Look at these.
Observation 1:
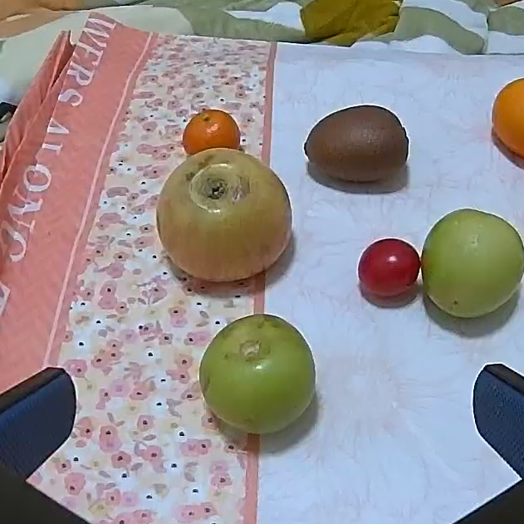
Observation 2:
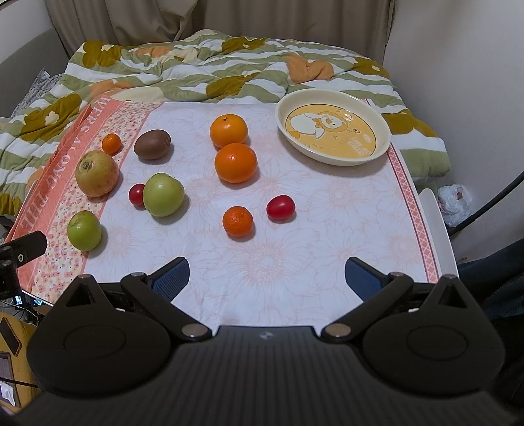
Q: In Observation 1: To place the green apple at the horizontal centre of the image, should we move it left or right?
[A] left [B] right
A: A
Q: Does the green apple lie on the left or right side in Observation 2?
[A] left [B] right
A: A
